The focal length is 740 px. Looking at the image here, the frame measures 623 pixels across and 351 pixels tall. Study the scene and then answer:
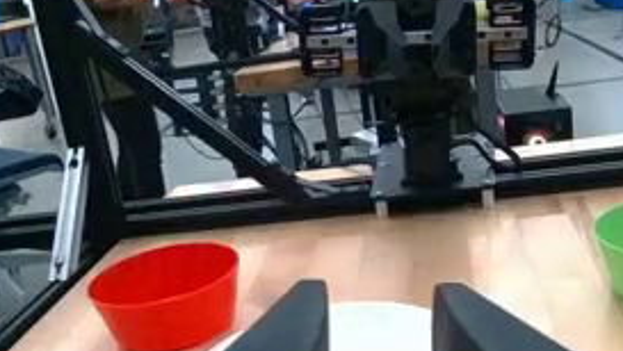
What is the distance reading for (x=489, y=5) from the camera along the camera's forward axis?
23.15 inches

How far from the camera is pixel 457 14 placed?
56.2 centimetres

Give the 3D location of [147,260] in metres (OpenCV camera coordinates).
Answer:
(-0.138, 0.072, 0.624)

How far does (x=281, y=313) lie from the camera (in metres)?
0.092

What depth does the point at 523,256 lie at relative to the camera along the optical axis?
608mm

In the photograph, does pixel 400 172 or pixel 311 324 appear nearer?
pixel 311 324

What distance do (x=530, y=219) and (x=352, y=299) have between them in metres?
0.205

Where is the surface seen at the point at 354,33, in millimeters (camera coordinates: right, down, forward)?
(36, -118, 618)

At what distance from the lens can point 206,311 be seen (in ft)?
1.786

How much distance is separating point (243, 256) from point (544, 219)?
0.285 meters

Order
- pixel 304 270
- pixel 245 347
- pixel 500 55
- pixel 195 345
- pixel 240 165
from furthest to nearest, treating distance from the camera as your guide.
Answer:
pixel 240 165, pixel 304 270, pixel 500 55, pixel 195 345, pixel 245 347

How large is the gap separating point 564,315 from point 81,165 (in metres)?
0.511

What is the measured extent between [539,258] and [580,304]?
3.49 inches

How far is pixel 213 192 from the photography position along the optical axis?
0.870 metres

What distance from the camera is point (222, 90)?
2145mm

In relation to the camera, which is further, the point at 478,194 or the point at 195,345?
the point at 478,194

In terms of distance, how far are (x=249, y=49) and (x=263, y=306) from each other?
1.700 metres

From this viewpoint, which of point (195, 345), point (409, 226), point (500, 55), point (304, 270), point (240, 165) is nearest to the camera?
point (195, 345)

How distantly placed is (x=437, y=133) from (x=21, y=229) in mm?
460

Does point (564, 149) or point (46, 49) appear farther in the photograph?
point (564, 149)

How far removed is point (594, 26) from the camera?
5569 mm

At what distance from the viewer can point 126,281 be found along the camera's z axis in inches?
24.01

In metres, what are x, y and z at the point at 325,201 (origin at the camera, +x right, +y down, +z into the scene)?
(0.015, 0.028, 0.782)
